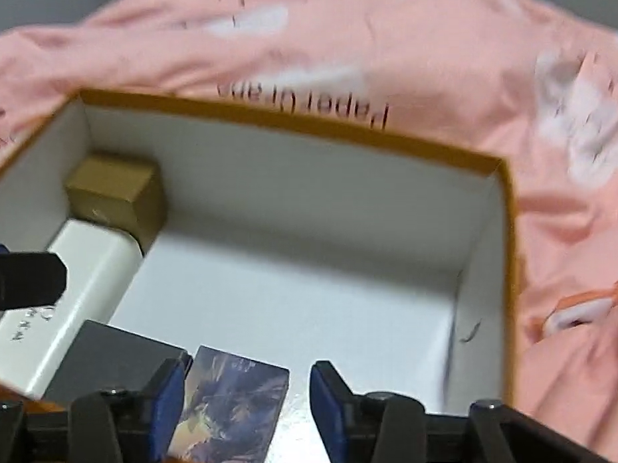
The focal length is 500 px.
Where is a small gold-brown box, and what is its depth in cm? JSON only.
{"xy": [118, 195], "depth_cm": 33.7}
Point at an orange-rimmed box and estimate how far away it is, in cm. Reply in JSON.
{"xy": [507, 231], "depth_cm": 23.8}
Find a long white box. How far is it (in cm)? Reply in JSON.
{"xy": [88, 271], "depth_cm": 33.2}
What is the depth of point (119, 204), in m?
0.339
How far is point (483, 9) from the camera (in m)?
0.490
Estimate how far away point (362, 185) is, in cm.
31.7
